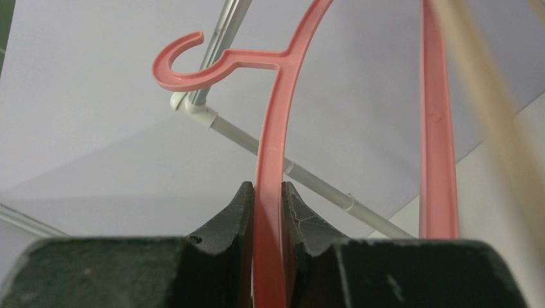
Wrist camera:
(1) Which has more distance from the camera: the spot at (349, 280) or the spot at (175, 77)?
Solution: spot at (175, 77)
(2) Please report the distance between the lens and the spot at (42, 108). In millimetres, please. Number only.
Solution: 633
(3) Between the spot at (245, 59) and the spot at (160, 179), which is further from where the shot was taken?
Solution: spot at (160, 179)
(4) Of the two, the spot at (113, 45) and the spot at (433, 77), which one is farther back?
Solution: spot at (113, 45)
